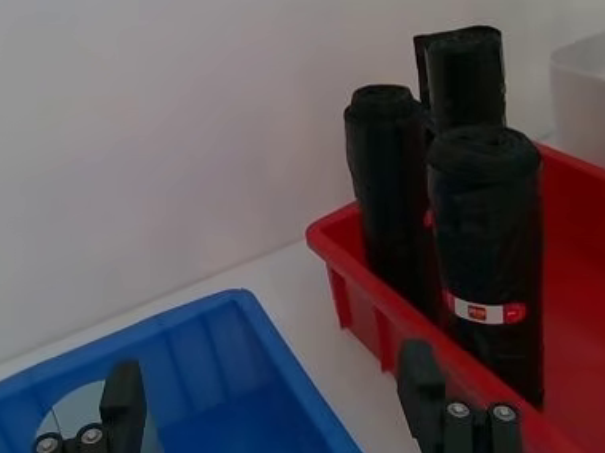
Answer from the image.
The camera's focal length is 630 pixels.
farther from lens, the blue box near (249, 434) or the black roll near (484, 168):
blue box
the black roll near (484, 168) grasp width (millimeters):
40
